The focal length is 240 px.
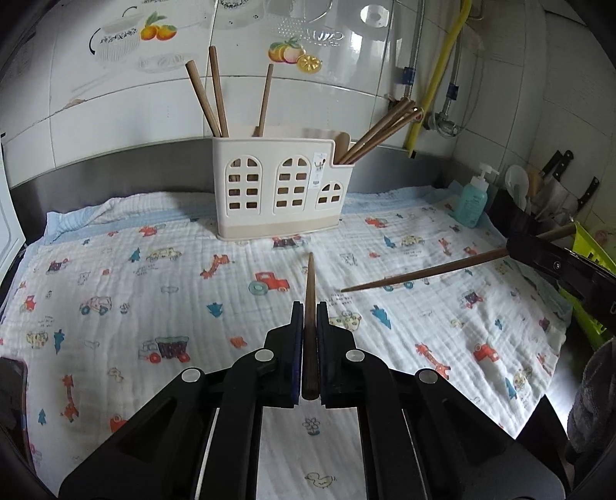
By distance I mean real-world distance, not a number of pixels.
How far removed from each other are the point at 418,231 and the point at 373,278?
6.93 inches

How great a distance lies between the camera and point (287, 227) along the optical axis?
33.5 cm

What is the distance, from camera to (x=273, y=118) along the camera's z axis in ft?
1.223

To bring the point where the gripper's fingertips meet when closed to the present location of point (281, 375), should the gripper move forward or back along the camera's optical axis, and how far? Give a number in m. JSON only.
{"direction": "back", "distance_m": 0.058}

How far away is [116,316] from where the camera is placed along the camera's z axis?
0.595ft

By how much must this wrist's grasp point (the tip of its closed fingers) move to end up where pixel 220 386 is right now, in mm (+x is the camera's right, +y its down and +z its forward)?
(-31, 13, -63)

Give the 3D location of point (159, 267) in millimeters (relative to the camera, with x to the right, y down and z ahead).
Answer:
(-185, 22, 248)

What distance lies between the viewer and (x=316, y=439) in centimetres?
13.8

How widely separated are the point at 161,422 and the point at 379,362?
2.95 inches

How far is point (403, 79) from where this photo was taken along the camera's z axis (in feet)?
1.221

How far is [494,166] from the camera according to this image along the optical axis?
45.9 cm

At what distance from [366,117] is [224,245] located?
1.235ft

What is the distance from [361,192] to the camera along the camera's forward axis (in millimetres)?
510

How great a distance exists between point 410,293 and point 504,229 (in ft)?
1.317

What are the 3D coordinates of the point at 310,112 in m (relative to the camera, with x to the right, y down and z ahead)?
(0.000, -0.254, 0.388)

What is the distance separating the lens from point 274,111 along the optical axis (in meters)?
0.364

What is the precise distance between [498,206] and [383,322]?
1.596 ft

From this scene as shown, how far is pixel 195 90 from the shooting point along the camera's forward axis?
174 mm

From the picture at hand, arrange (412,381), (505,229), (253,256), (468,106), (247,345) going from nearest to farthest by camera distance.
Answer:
(412,381) < (247,345) < (253,256) < (505,229) < (468,106)

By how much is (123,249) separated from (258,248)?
0.656 feet

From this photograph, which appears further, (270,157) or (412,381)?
(270,157)

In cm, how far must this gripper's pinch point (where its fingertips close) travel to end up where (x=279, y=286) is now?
13.6

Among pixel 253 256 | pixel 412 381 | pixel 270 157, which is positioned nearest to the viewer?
pixel 412 381

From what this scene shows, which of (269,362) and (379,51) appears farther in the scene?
(379,51)

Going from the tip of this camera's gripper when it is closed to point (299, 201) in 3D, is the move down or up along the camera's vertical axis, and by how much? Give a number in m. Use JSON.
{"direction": "up", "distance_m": 0.099}

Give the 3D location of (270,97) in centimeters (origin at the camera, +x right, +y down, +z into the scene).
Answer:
(-7.0, -26.1, 34.6)

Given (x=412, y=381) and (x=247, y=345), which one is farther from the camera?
(x=247, y=345)
